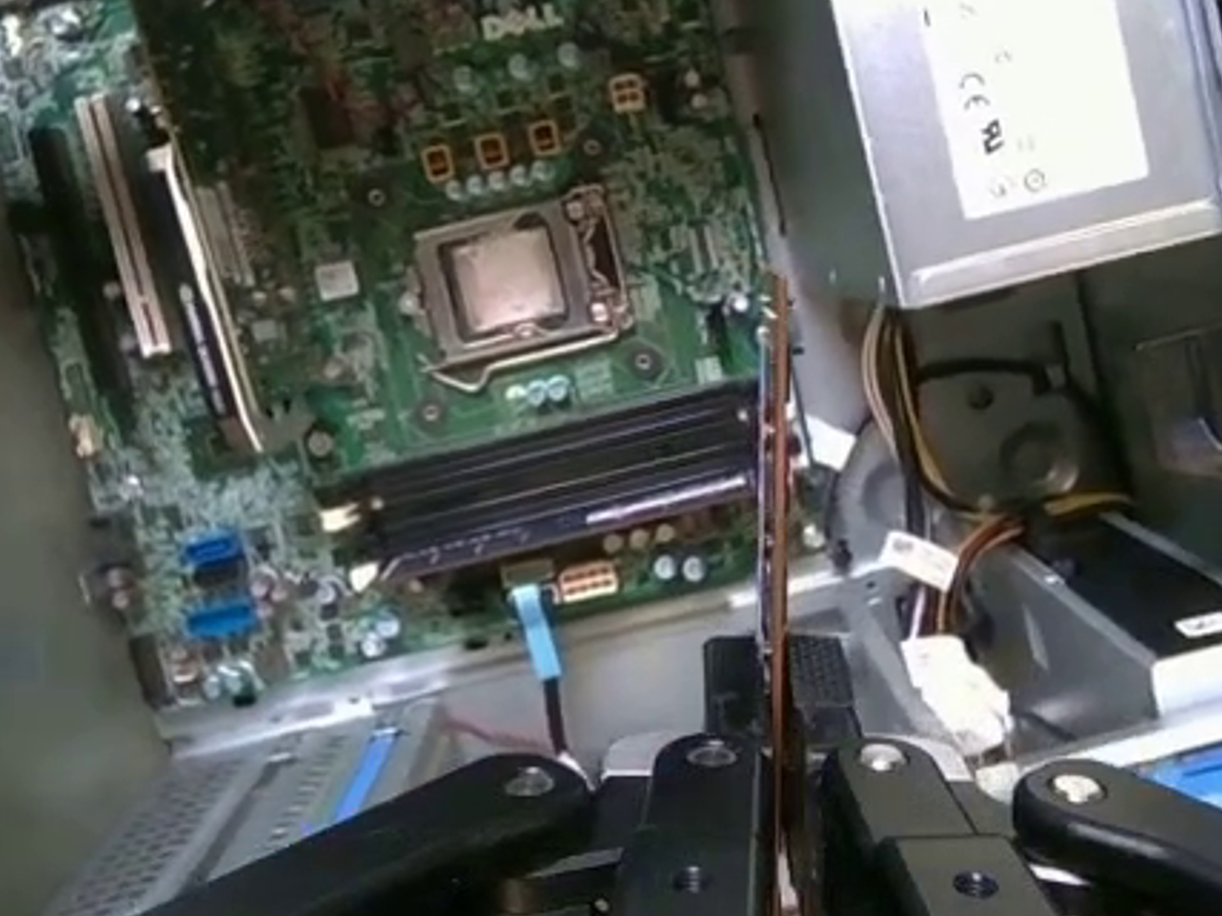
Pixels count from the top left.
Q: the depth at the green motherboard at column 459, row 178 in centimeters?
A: About 38.2cm
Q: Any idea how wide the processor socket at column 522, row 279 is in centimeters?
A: About 6.7cm
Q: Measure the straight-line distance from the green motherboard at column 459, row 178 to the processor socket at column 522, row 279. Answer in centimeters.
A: About 4.0cm
